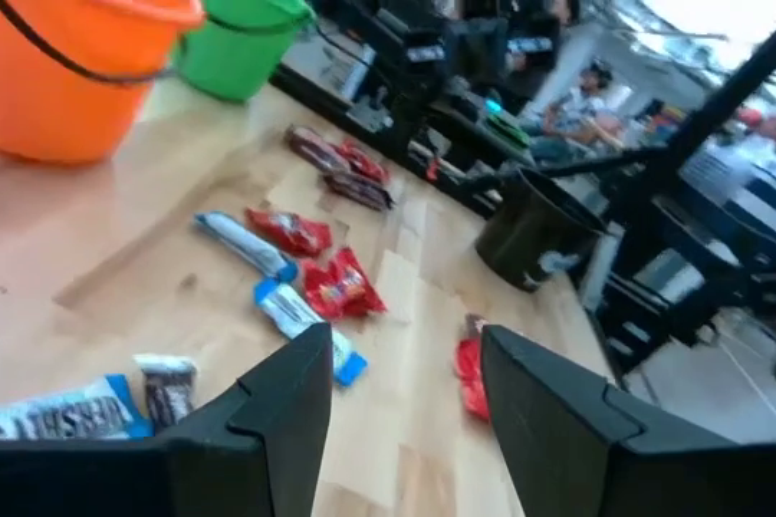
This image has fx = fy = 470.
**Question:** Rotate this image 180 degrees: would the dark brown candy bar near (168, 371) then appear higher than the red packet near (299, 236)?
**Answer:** Yes

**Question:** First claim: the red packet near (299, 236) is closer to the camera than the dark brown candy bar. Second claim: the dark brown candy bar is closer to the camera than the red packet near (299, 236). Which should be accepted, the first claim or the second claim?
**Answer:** The second claim

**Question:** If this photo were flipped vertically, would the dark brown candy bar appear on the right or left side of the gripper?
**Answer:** Left

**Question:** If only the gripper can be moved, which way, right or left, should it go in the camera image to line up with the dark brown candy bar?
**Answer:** Left

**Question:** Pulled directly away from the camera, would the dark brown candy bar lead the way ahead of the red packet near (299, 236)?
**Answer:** No

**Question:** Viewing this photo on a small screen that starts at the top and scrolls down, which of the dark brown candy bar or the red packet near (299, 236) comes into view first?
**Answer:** The red packet

